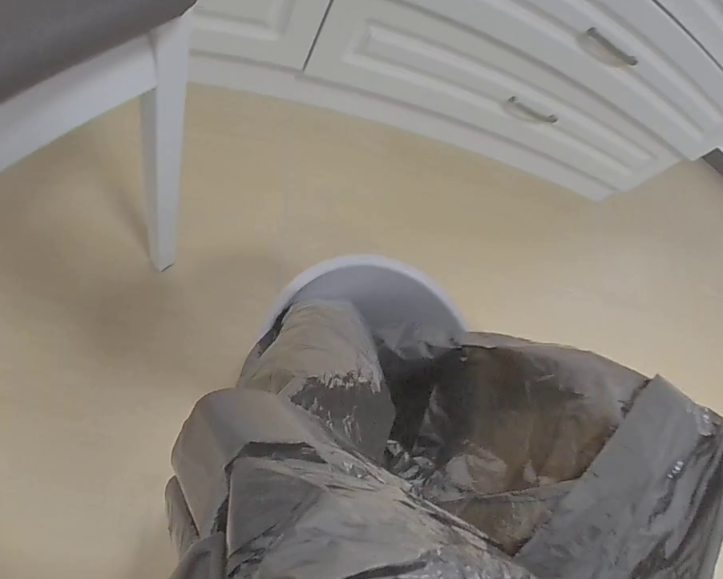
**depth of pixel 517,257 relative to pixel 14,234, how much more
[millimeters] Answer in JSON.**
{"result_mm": 392}

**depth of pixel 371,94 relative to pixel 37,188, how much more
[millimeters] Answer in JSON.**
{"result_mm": 233}

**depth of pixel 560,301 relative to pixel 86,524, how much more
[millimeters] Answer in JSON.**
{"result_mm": 474}

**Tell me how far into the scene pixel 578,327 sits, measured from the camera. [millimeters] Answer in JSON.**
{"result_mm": 868}

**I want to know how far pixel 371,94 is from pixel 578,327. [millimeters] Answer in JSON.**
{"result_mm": 612}

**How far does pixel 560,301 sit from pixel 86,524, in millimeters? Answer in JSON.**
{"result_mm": 921}

